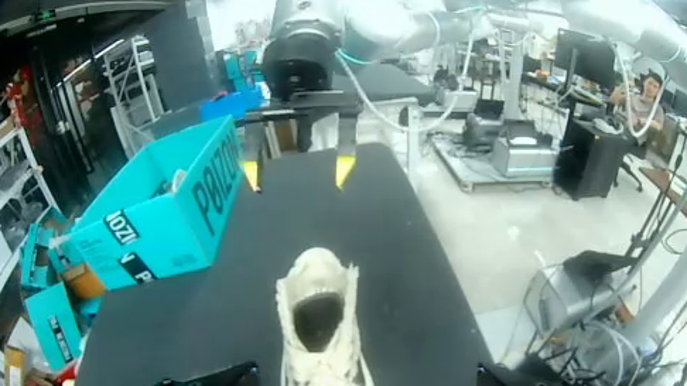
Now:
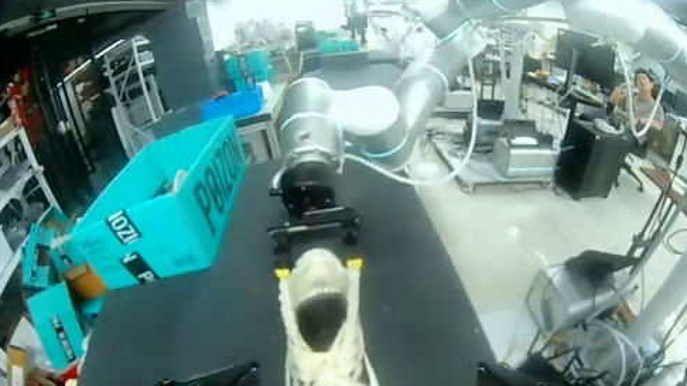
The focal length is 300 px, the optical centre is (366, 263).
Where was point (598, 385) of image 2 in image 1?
[596, 385]
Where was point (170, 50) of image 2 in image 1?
[170, 50]
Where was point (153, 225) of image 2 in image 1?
[151, 225]
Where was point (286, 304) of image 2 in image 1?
[282, 304]
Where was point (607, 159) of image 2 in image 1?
[606, 158]
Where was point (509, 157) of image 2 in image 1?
[508, 157]
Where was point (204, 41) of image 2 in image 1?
[204, 41]
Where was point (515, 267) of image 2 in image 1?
[514, 268]
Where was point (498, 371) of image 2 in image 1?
[496, 371]
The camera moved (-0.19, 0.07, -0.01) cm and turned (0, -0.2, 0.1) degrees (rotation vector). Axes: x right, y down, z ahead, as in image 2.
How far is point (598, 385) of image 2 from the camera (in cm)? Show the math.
Same point in image 1: (596, 385)
Lens distortion: too large to triangulate
Depth: about 73.3 cm
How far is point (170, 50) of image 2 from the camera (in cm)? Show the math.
Same point in image 1: (170, 50)
Lens distortion: too large to triangulate
Depth: about 109.5 cm
